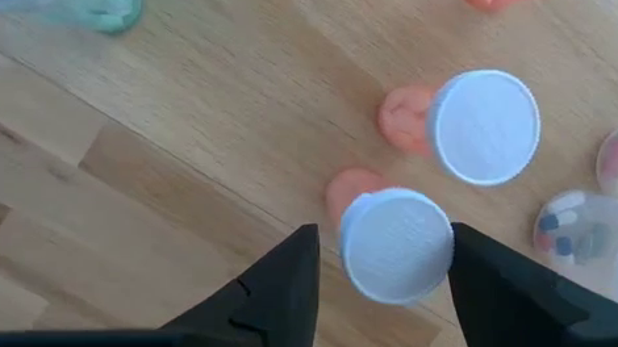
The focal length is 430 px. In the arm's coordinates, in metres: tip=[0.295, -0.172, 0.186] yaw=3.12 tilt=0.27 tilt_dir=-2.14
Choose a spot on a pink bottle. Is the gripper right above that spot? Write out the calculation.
Pink bottle: at (396, 243)
Where the gripper would land: (389, 240)
Gap right in the image ≈ -0.002 m
Gap up in the image ≈ 0.004 m
Image right, in the arm's axes = (cos(yaw), sin(yaw)) = (cos(3.12), sin(3.12)) = (-1.000, 0.022)
Image up, in the arm's axes = (-sin(yaw), cos(yaw)) = (-0.022, -1.000)
Move = gap right × image right + gap up × image up = -0.002 × (-1.000, 0.022) + 0.004 × (-0.022, -1.000) = (0.002, -0.004) m
Goal = tip + move = (0.295, -0.172) + (0.002, -0.004) = (0.297, -0.176) m
Length of the move = √(0.002² + (-0.004)²) = 0.004 m
Lined up (within 0.02 m)? 0.004 < 0.02, so yes
